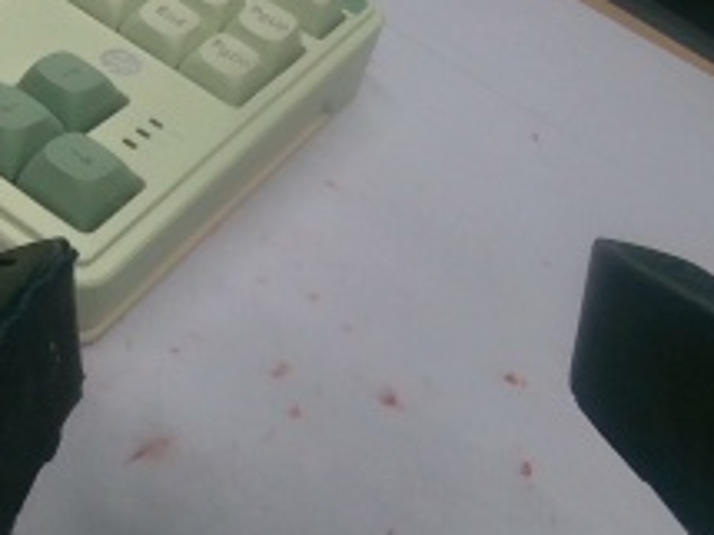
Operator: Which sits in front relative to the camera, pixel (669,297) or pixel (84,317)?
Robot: Pixel (669,297)
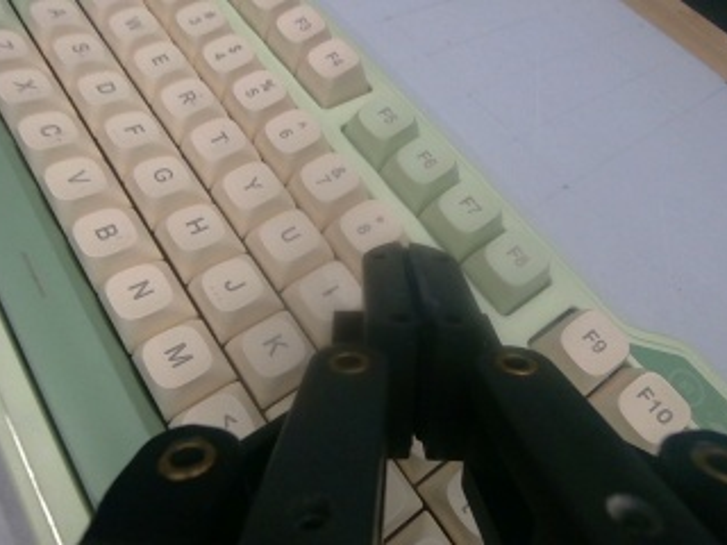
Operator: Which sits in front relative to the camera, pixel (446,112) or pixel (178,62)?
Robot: Pixel (178,62)
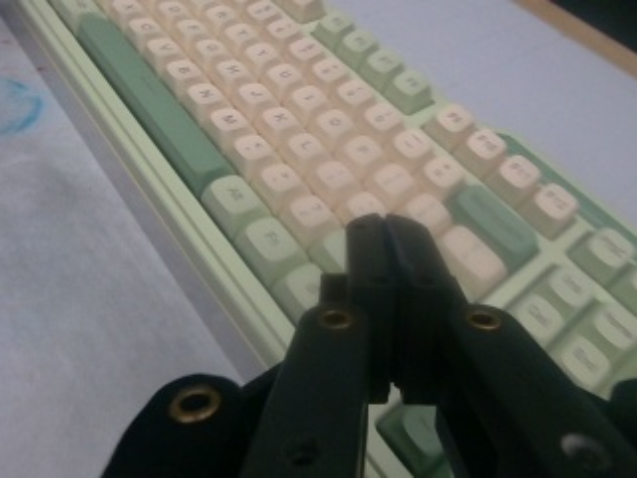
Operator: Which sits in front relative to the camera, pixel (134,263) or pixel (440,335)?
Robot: Pixel (440,335)
